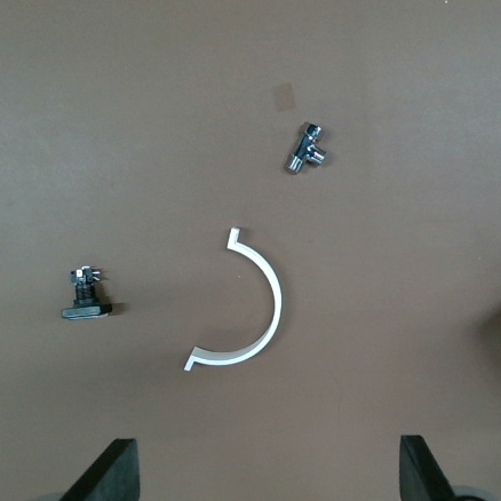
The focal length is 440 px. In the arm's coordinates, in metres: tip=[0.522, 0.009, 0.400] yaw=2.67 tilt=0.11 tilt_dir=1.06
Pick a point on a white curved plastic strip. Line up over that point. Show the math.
White curved plastic strip: pixel (277, 302)
Where the gripper would land: (292, 263)
Gap right in the picture ~ -0.021 m
Gap up in the picture ~ -0.047 m
Picture right, in the arm's axes = (cos(yaw), sin(yaw)) = (cos(2.67), sin(2.67)) = (-0.891, 0.454)
Picture up, in the arm's axes = (-sin(yaw), cos(yaw)) = (-0.454, -0.891)
Move = gap right * picture right + gap up * picture up = -0.021 * (-0.891, 0.454) + (-0.047) * (-0.454, -0.891) = (0.040, 0.032) m
Goal = tip + move = (0.522, 0.009) + (0.040, 0.032) = (0.562, 0.041) m
Distance to move = sqrt(0.040**2 + 0.032**2) = 0.051 m
Lined up to begin with (within 0.02 m)? 0.051 >= 0.02, so no
